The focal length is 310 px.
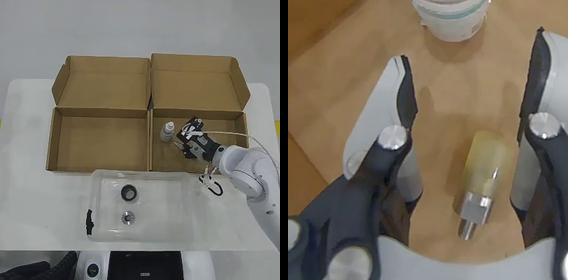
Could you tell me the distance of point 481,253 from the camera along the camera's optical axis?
0.686 feet

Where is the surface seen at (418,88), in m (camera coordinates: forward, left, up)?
(0.200, 0.008, 0.032)

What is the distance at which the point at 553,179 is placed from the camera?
0.253ft

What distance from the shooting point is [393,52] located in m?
0.200

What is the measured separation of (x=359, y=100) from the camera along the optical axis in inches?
8.13

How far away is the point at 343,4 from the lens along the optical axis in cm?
18.9

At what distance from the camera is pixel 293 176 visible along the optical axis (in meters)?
0.193

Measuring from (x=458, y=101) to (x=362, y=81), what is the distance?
6.2 cm

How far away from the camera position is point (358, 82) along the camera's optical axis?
205mm

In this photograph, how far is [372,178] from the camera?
85 mm

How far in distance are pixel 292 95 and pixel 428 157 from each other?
0.312ft

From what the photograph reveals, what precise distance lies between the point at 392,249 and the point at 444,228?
0.471 ft

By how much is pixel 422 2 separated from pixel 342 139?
0.397 ft

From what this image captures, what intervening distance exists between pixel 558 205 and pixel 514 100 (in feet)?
0.423

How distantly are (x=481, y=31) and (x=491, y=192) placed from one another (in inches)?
3.85

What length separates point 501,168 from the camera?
0.185m

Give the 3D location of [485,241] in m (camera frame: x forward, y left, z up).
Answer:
(0.208, -0.035, -0.061)

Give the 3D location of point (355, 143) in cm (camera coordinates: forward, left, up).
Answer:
(10.1, 2.2, 0.0)
